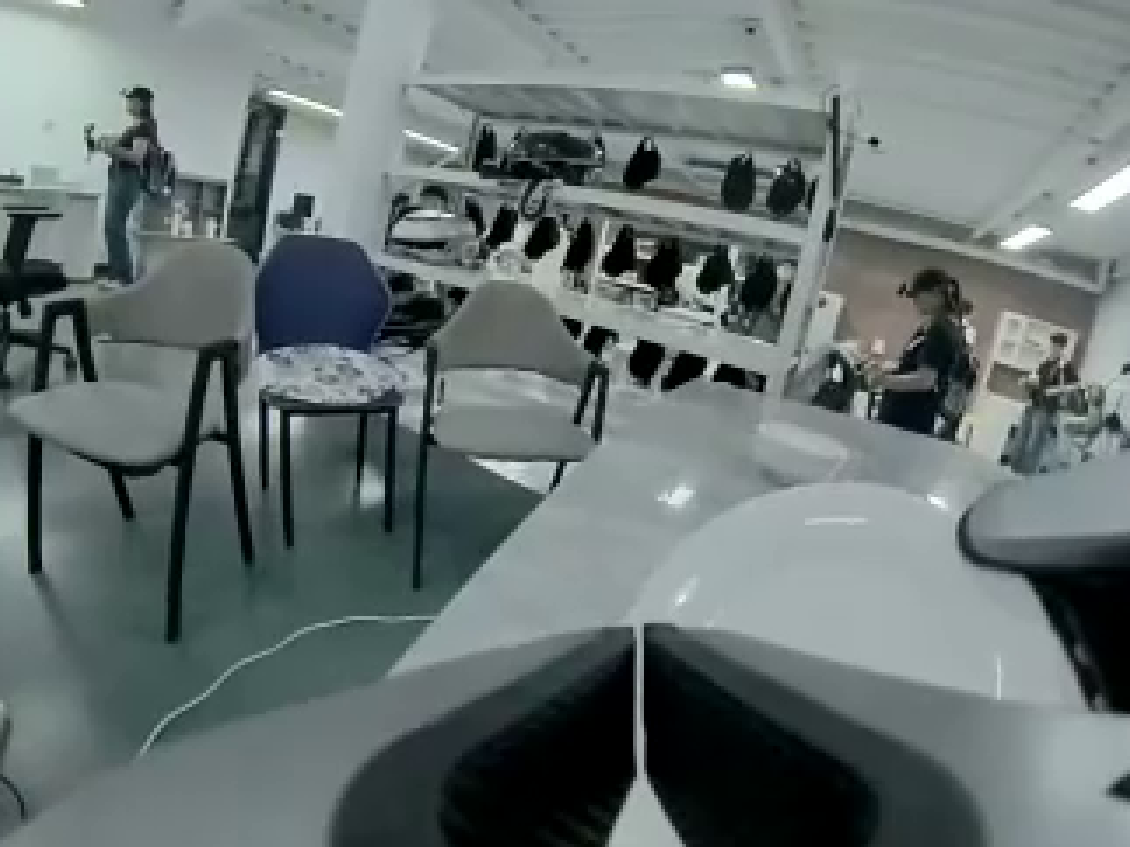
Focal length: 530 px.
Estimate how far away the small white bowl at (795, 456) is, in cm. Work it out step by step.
Physical size ≈ 10.1 cm
Edges: (757, 451), (848, 451)
Apparent size = 848 - 757 = 91 px
Depth = focal length · physical size / apparent size = 530 · 10.1 / 91 = 58.8 cm
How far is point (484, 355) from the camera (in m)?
1.489
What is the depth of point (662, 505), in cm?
44.2
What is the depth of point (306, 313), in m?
1.492
